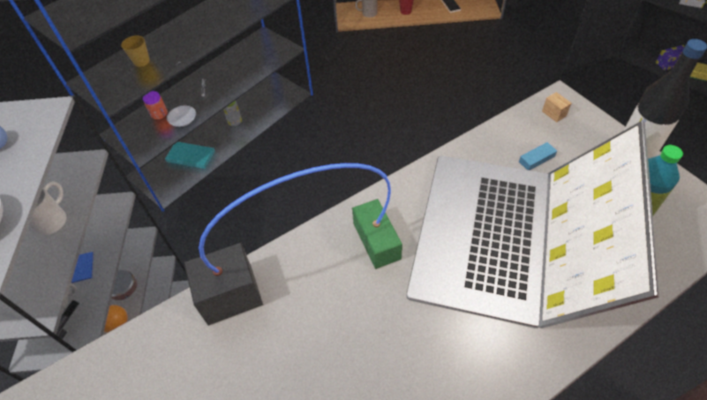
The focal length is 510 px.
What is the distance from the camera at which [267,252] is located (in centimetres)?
100.9

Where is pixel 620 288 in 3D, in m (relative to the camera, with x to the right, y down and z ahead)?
(0.401, 0.133, 0.772)

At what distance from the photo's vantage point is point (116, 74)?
1.837m

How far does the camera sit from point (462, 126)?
233.6 centimetres

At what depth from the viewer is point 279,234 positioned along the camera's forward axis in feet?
6.687

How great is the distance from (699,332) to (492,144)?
117.4 centimetres

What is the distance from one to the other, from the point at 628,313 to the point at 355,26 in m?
2.260

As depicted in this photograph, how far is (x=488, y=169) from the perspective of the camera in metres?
1.092

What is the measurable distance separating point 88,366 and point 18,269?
392mm

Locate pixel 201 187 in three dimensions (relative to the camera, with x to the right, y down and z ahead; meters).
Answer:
(-0.647, -0.053, 2.199)

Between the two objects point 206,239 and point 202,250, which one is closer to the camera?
point 202,250

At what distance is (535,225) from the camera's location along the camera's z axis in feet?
3.289

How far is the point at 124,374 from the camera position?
880 mm

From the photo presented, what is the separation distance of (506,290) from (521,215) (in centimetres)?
16.9

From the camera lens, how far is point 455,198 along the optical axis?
41.37 inches

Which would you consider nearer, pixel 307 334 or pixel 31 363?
pixel 307 334

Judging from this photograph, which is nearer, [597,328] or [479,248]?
[597,328]
